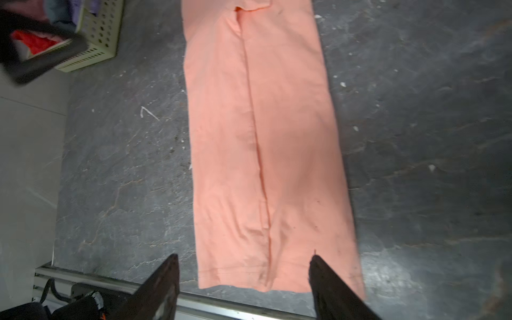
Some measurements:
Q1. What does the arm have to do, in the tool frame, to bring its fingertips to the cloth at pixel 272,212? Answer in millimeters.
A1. It's 41mm to the right, 84mm down and 128mm forward in the gripper's frame.

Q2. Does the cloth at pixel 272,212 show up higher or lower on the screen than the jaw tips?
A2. The cloth at pixel 272,212 is higher in the 2D image.

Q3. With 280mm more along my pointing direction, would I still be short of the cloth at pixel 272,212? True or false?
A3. false

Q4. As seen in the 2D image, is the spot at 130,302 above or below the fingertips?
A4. In the 2D image, the spot at 130,302 is below the fingertips.

